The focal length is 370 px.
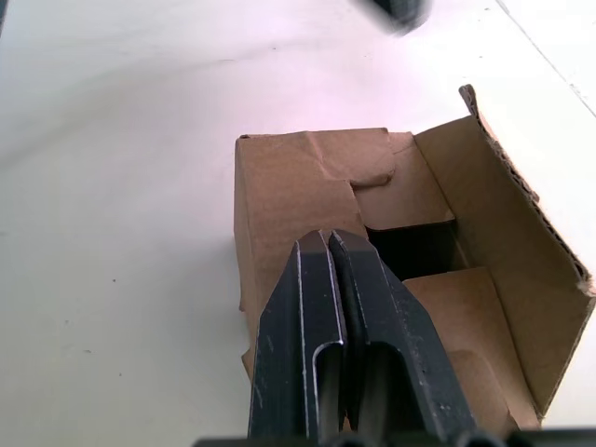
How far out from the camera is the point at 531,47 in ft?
0.97

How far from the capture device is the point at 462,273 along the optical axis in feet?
0.34

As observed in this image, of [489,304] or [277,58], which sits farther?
[277,58]

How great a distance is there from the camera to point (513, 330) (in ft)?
0.31

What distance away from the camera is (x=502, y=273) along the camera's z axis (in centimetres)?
9.6

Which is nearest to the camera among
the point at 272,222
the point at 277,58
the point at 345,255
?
the point at 345,255

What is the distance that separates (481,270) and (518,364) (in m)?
0.03

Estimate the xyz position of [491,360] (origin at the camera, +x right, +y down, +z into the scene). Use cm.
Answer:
(4.9, 3.5, 9.1)

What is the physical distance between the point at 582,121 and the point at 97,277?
32.4 cm

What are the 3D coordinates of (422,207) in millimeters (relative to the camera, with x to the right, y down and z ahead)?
(41, -5, 119)

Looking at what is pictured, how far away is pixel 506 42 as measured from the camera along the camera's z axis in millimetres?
297

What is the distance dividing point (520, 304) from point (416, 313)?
1.71 inches

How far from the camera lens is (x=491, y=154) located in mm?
97

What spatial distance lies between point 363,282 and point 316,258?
0.041ft

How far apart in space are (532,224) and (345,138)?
0.219 feet

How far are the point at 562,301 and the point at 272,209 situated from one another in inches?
2.96

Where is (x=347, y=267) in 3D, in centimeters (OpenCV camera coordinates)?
(1.0, 0.9, 7.2)

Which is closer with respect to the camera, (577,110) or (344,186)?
(344,186)

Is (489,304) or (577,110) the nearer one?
(489,304)

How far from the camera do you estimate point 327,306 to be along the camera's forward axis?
0.207 ft

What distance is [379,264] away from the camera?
74 millimetres

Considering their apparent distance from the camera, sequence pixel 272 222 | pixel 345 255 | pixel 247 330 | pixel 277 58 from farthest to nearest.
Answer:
pixel 277 58
pixel 247 330
pixel 272 222
pixel 345 255

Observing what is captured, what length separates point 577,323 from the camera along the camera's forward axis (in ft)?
0.24
